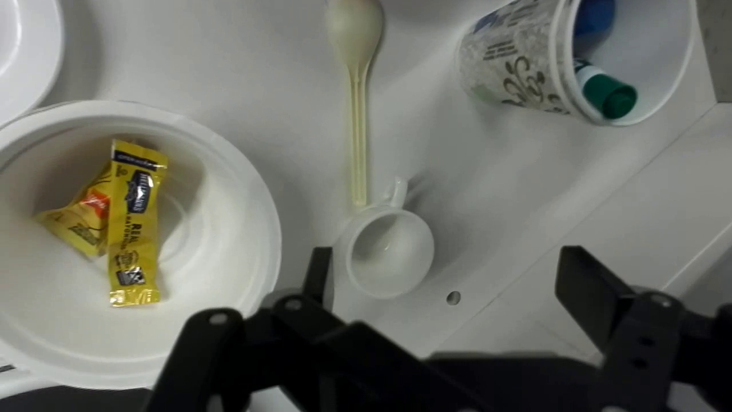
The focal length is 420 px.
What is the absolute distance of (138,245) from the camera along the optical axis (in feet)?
0.840

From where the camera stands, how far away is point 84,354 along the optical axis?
226mm

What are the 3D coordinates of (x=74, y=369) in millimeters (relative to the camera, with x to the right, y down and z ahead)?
(-153, 83, 217)

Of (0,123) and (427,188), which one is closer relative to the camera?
(0,123)

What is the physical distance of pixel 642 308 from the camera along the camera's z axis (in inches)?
4.38

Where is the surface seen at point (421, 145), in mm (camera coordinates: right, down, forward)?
(40, -48, 314)

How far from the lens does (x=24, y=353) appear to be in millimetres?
209

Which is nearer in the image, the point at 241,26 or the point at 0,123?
the point at 0,123

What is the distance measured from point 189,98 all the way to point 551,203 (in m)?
0.301

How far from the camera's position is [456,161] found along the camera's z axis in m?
0.328

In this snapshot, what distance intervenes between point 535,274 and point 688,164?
0.570 ft

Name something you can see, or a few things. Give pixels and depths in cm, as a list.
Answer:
- marker cup [514, 68]: 24.1 cm
- small white mug [390, 254]: 30.6 cm
- pale plastic spoon [358, 114]: 29.1 cm

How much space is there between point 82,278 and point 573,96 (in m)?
0.296

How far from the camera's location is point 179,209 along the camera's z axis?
0.269m

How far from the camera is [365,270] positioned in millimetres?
293

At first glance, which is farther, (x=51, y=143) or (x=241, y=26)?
(x=241, y=26)

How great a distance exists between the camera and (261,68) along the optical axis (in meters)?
0.264

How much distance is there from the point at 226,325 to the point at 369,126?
214 millimetres
